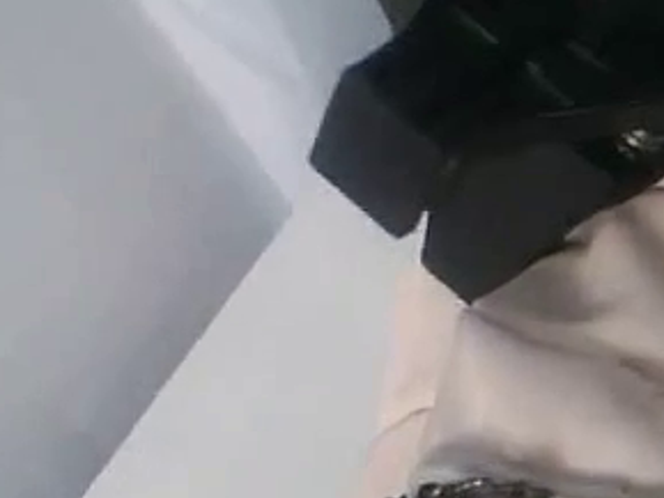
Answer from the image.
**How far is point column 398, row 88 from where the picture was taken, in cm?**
17.4 cm

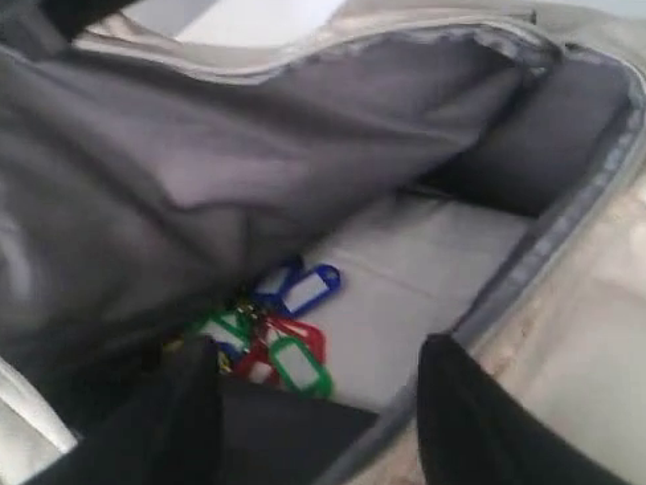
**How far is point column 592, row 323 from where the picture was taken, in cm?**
30.6 cm

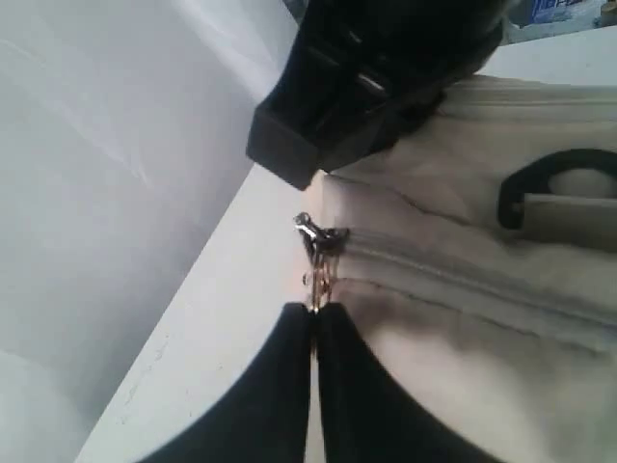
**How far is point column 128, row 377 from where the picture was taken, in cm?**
53.4 cm

